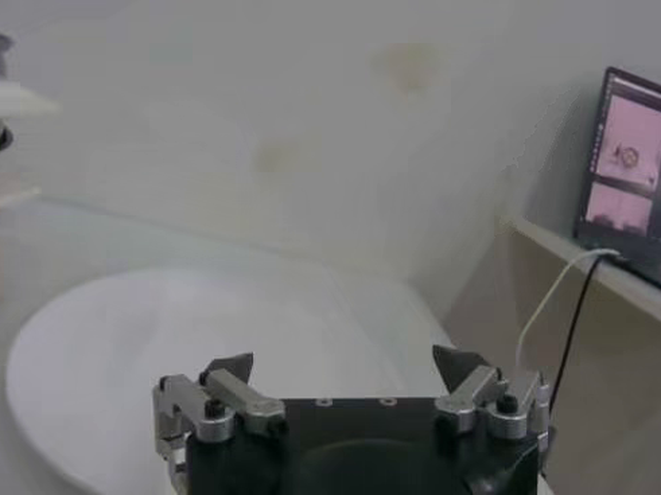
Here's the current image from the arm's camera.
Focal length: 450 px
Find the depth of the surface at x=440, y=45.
645 mm
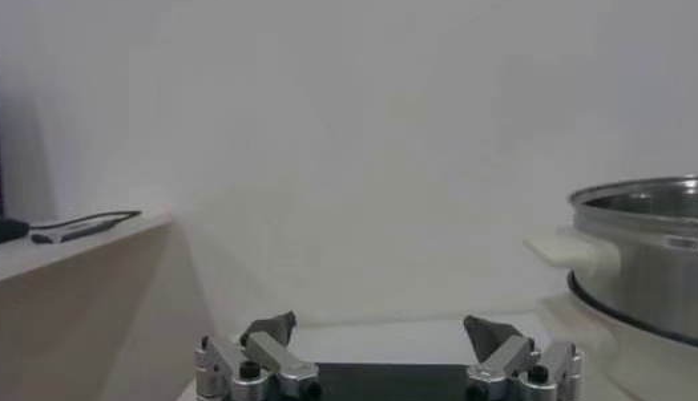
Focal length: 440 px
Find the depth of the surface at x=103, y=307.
743 mm
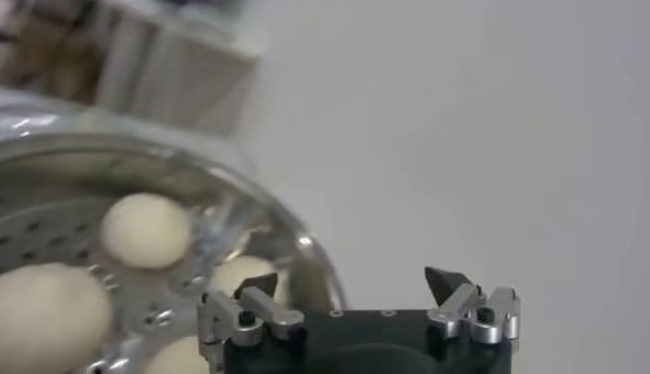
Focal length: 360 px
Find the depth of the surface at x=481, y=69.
508 mm
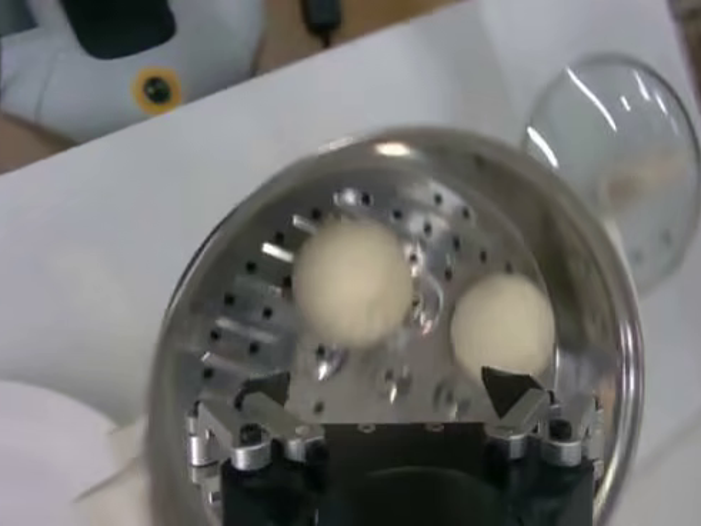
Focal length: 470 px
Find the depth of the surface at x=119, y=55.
862 mm
